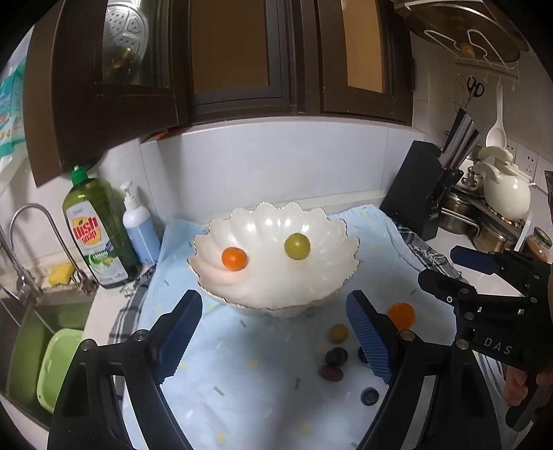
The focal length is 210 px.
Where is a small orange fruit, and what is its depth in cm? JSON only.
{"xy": [234, 258], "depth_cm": 36.2}
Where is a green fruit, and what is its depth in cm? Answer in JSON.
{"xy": [296, 246], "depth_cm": 37.7}
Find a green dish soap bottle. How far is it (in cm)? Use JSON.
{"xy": [97, 232], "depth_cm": 28.0}
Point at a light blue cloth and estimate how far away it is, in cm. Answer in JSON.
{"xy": [263, 380], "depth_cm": 21.8}
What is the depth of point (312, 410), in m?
0.180
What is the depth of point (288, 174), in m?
0.455
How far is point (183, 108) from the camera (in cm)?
32.9
